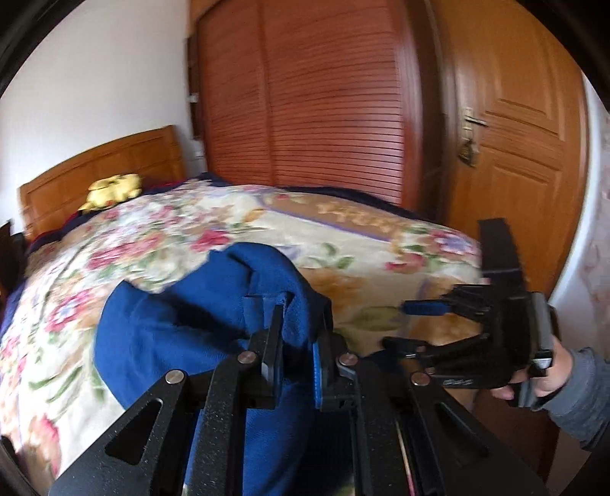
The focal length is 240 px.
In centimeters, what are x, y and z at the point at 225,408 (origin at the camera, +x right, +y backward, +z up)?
(-2.1, -5.5, -4.3)

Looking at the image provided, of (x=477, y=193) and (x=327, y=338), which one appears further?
(x=477, y=193)

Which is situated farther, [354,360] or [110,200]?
[110,200]

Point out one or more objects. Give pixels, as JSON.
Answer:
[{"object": "blue garment", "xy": [171, 335]}]

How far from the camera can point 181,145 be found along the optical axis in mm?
1642

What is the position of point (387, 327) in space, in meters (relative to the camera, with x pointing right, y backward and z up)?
(0.140, -0.343, -0.112)

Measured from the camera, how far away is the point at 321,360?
0.273 feet

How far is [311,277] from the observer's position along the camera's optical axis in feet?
1.613

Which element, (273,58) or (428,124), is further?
(273,58)

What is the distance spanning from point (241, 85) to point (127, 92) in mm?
1068

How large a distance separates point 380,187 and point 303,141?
397 millimetres

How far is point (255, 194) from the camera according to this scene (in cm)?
87.1

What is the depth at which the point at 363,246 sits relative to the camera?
56.4 cm

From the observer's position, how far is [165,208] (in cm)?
111.0

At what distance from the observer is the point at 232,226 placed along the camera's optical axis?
76.8cm

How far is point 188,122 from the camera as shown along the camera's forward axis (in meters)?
1.607

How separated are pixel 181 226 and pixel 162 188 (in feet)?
2.717

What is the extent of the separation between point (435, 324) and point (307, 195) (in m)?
0.624
